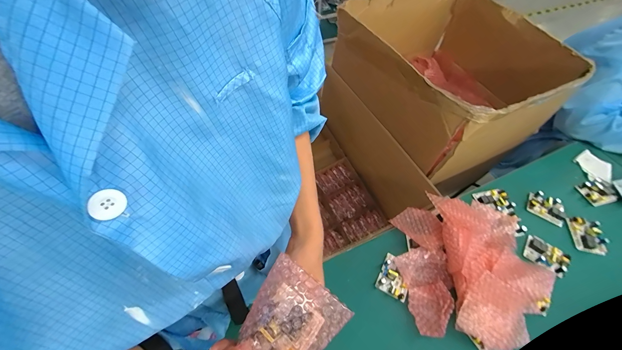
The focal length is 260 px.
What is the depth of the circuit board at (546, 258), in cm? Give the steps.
Edge pixels: (525, 244), (568, 269)
Physical span ≈ 11.4 cm
Span in the image = √((568 - 525)² + (269 - 244)²) = 50 px
Depth = focal length × physical span / span in the image = 260 × 11.4 / 50 = 59.3 cm
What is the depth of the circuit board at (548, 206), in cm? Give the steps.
Edge pixels: (527, 197), (566, 216)
Physical span ≈ 11.0 cm
Span in the image = √((566 - 527)² + (216 - 197)²) = 43 px
Depth = focal length × physical span / span in the image = 260 × 11.0 / 43 = 66.5 cm
